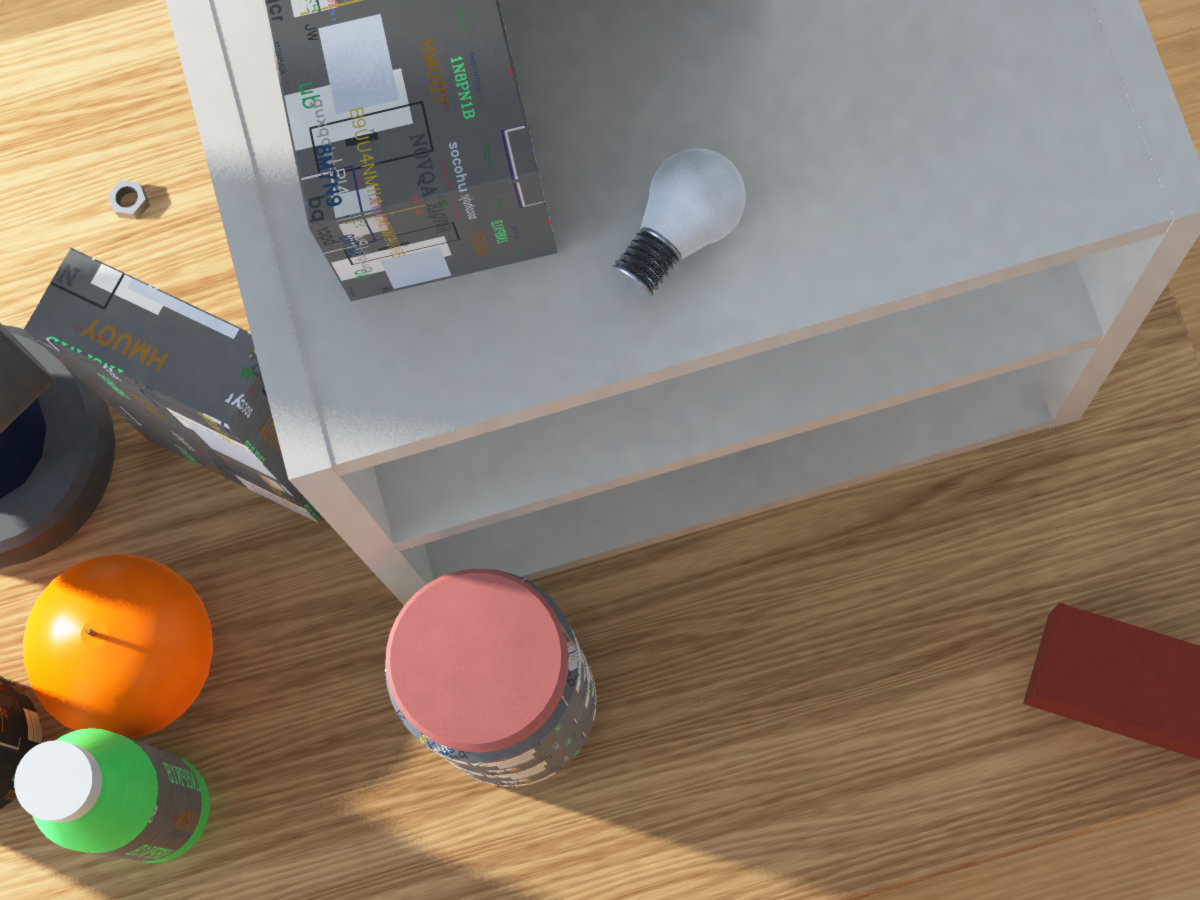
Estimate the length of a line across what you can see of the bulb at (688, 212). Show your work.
True size ≈ 5.2 cm
Edge pixels: (646, 298), (718, 154)
Apparent size = √((718 − 646)² + (298 − 154)²) = 161 px
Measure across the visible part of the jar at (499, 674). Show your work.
True size ≈ 7.4 cm
Edge pixels: (405, 724), (573, 635)
Apparent size = √((573 − 405)² + (724 − 635)²) = 190 px
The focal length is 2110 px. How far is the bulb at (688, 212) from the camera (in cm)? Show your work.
Depth = focal length × true size / apparent size = 2110 × 5.2 / 161 = 68.1 cm
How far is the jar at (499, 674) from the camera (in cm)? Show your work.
Depth = focal length × true size / apparent size = 2110 × 7.4 / 190 = 82.2 cm
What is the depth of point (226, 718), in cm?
95.5
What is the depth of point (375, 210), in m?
0.630
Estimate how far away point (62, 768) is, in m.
0.804
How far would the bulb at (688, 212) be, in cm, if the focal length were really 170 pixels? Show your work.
Depth = focal length × true size / apparent size = 170 × 5.2 / 161 = 5.5 cm
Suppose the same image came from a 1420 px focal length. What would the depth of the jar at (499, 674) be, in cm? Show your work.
Depth = focal length × true size / apparent size = 1420 × 7.4 / 190 = 55.3 cm
